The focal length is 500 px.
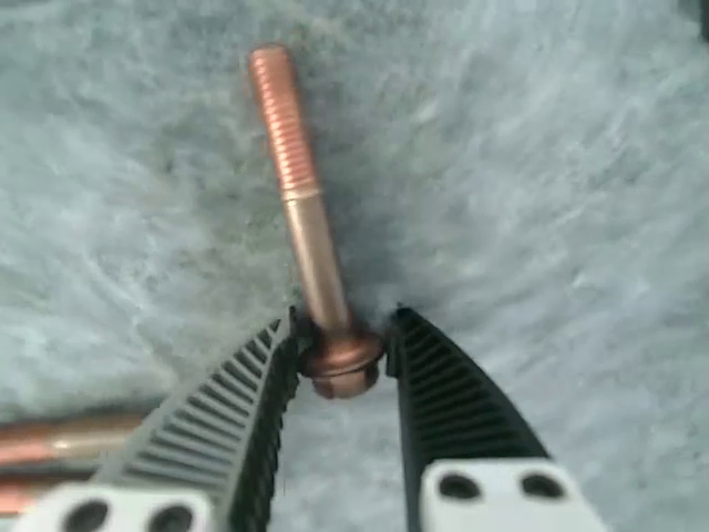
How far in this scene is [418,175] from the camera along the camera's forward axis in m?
0.122

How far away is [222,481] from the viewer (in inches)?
3.14

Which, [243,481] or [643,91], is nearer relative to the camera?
[243,481]

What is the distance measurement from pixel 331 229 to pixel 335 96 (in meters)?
0.030

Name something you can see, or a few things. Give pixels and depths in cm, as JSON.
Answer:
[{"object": "copper bolt", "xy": [297, 178], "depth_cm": 11.1}]

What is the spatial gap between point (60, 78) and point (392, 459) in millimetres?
135

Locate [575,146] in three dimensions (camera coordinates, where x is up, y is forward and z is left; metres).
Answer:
(0.028, 0.119, -0.054)

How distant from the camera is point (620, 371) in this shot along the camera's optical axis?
0.496ft

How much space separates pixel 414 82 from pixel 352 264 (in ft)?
0.154

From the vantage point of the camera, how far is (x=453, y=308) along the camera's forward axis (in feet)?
0.458

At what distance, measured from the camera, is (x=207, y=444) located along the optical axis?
0.087 meters

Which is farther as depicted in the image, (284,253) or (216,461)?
(284,253)

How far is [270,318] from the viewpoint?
0.136m

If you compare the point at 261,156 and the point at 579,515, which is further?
the point at 261,156

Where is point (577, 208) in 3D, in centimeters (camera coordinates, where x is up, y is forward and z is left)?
(1.4, 12.7, -5.8)

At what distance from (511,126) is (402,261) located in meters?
0.042

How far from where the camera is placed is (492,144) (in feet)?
0.390

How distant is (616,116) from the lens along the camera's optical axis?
0.382ft
